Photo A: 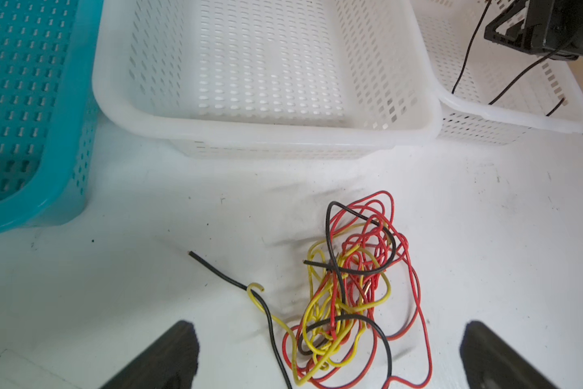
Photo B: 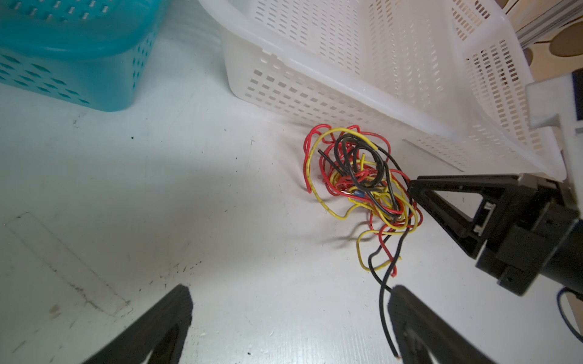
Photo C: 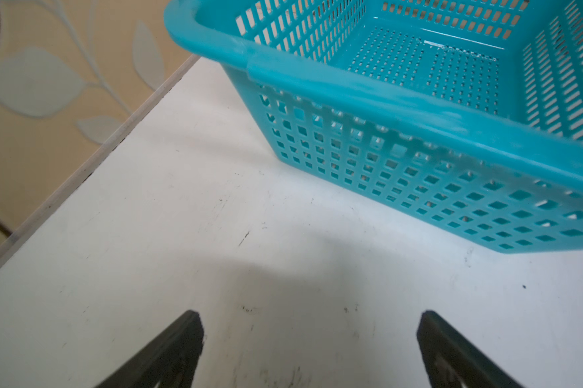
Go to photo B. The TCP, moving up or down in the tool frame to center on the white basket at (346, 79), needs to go 8 centimeters up.
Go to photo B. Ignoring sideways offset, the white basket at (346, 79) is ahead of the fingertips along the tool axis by 9 centimeters.
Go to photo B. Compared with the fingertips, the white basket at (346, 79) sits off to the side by 4 centimeters to the right.
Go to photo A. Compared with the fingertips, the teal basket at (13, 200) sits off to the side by 15 centimeters to the left.
